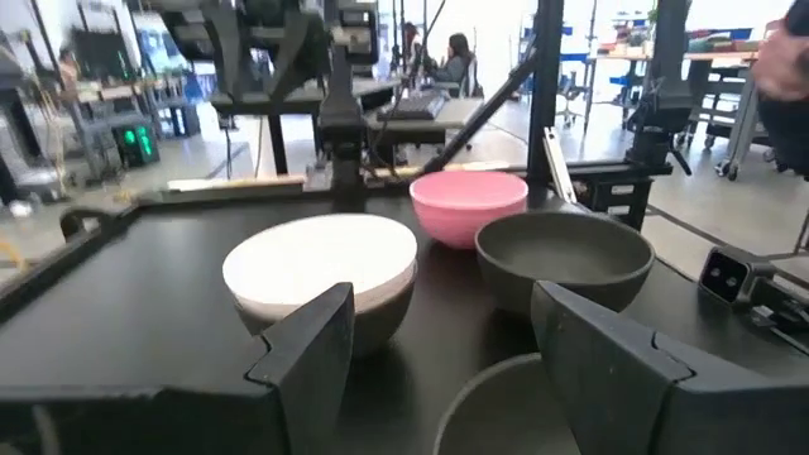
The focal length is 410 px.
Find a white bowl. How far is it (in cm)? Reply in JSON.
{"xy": [317, 259], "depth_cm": 36.8}
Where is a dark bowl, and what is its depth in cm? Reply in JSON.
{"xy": [386, 322], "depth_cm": 30.8}
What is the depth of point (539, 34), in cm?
69.5
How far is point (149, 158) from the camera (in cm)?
410.5
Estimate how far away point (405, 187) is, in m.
0.766
